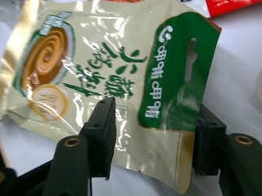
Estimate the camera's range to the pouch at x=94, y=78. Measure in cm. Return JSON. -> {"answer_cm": 13.6}
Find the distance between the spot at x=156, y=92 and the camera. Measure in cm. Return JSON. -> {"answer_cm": 10.2}
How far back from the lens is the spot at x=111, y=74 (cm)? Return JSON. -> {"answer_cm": 13.4}
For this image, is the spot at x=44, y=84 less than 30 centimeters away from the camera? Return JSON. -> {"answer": true}
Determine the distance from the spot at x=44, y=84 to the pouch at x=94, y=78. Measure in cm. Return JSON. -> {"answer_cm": 3.7}
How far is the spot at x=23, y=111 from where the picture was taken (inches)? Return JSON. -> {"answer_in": 5.2}
